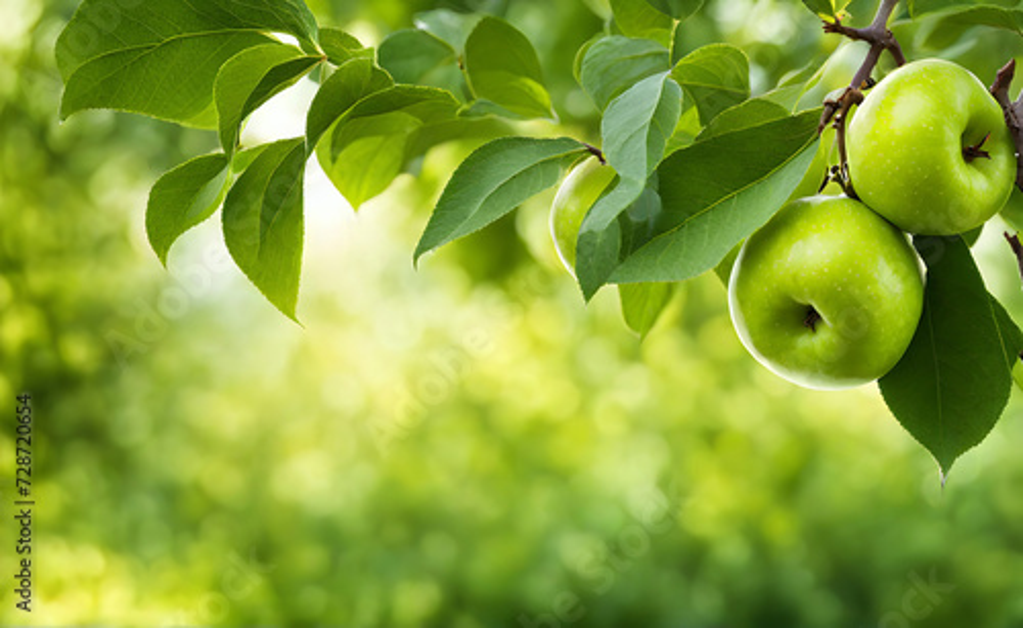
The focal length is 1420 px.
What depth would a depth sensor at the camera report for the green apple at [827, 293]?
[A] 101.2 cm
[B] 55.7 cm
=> B
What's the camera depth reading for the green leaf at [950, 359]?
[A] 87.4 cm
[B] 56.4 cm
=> B
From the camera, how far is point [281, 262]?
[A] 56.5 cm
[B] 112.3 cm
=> A
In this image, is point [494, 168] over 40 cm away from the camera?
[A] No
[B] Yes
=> B
